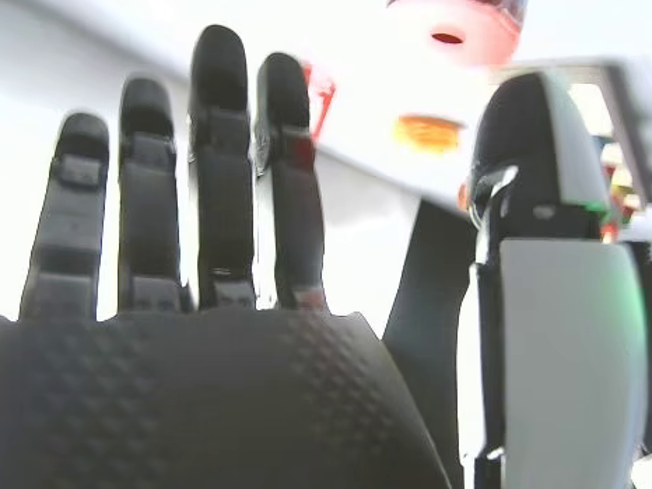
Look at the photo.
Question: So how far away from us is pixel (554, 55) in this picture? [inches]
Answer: Roughly 7.8 inches

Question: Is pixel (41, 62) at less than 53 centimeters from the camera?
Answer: Yes

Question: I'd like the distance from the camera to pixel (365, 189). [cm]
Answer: Roughly 56.9 centimeters

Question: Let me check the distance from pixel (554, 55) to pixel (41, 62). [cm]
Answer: Roughly 34.9 centimeters

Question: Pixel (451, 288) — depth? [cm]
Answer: Roughly 66.0 centimeters

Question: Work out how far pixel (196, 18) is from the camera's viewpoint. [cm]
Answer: Roughly 27.0 centimeters

